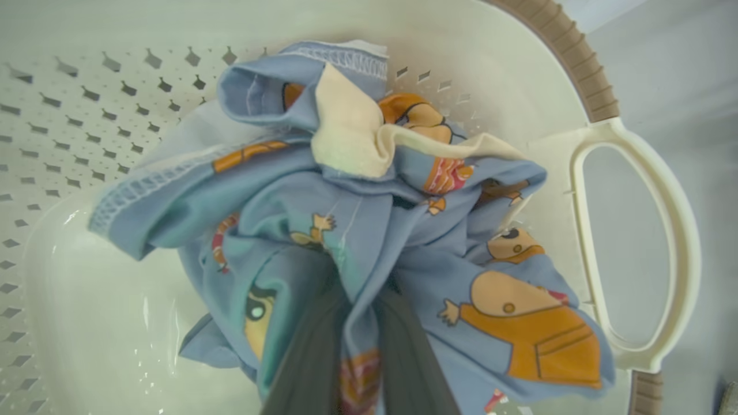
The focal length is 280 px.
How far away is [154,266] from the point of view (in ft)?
0.52

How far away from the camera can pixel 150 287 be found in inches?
6.18

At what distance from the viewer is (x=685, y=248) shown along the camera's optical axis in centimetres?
10.1

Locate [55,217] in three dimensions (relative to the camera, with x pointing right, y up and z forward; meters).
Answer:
(-0.137, -0.006, 0.119)

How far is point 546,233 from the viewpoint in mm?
140

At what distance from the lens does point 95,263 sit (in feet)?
0.48

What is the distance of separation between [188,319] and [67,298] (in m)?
0.06

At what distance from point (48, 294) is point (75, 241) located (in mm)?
29

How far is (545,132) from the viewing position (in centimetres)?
13.3

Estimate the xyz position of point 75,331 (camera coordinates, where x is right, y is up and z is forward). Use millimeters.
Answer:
(-153, -67, 141)

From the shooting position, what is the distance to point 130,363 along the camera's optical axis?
15.1cm

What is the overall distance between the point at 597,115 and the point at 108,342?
0.863 feet

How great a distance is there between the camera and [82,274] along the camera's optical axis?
0.469 ft

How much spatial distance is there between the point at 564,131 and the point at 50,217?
0.750ft

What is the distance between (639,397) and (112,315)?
0.26 meters

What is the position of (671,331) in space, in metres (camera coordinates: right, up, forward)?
(0.124, -0.052, 0.109)

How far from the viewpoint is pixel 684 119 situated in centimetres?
46.0
